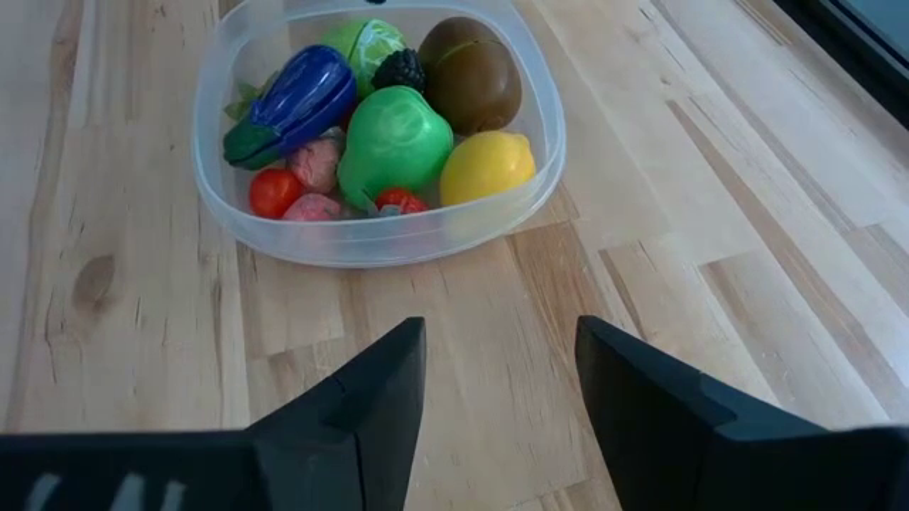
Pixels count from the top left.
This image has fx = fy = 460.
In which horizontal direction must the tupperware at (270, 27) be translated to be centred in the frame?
Right
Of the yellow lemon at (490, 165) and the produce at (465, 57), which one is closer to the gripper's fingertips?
The yellow lemon
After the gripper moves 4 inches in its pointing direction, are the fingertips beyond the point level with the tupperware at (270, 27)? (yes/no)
No
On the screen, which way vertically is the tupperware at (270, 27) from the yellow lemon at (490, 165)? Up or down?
Up
